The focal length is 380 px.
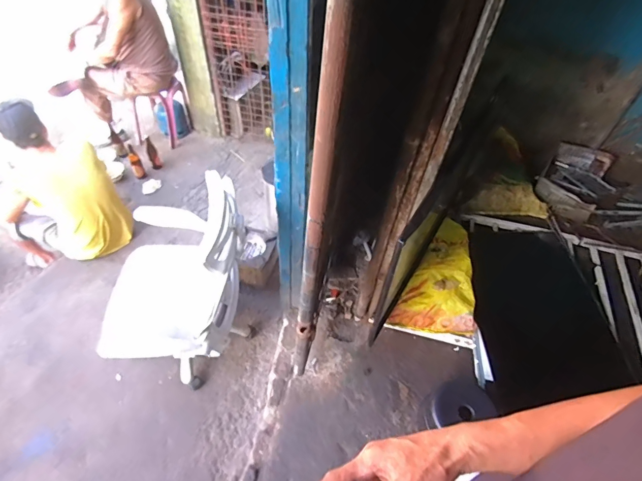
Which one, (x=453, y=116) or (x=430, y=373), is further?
(x=430, y=373)

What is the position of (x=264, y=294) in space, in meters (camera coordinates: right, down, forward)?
(-0.286, 0.275, 1.954)

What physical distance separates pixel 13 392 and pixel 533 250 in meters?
2.35

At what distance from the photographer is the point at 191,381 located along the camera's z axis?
1.61 metres

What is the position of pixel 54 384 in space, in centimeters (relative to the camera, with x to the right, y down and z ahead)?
(-111.5, 60.2, 160.4)

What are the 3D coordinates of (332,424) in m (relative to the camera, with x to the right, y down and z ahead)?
(0.044, 0.681, 1.417)

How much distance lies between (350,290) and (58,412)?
1.30 meters

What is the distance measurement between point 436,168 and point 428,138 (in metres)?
0.10

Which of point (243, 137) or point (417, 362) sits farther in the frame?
point (243, 137)

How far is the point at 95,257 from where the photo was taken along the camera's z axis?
6.604ft

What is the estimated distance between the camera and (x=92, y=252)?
197.8 centimetres

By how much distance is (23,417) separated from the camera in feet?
4.98

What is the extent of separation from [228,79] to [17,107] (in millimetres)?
1199

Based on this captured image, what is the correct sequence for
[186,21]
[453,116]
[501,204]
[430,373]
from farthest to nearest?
[186,21] → [501,204] → [430,373] → [453,116]

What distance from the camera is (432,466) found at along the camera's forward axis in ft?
1.17

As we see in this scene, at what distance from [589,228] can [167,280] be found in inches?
80.39

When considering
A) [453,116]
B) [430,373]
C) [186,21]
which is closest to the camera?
[453,116]

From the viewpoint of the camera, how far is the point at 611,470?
28.2 cm

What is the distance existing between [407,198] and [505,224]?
1059mm

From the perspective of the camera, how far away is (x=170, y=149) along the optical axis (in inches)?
103.65

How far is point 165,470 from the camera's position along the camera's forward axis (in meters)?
1.43

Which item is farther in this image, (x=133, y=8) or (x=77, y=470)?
(x=133, y=8)

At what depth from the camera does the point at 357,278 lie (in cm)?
181.9
